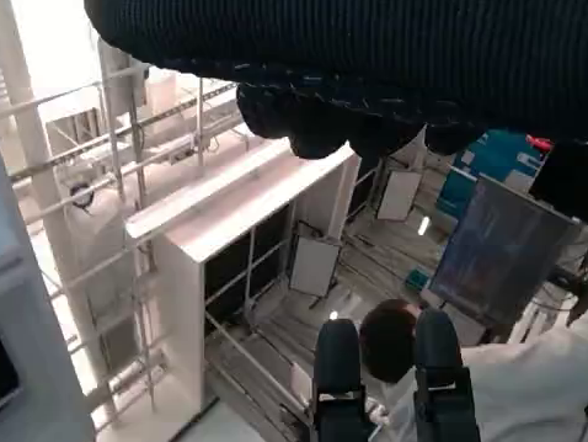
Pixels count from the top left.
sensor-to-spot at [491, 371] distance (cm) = 84.5
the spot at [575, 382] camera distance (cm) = 86.7
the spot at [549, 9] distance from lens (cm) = 5.5
